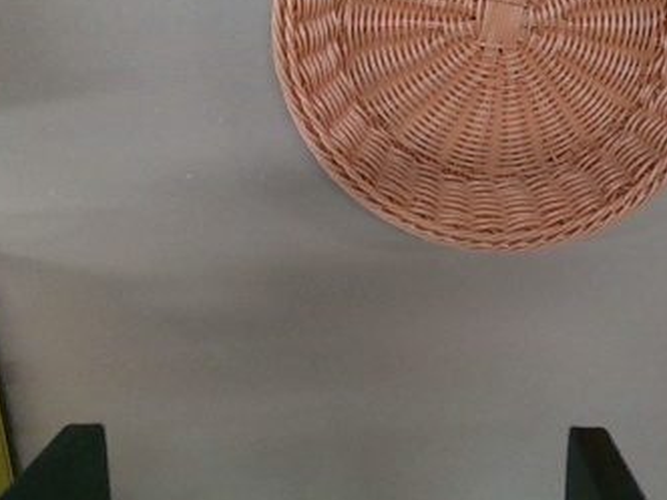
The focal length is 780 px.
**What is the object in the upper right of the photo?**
A round woven basket

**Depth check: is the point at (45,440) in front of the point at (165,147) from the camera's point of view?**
No

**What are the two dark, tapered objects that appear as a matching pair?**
They are the fingers of the gripper.

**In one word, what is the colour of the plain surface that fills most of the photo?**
Grey

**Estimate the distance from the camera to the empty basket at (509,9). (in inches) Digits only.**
19.7

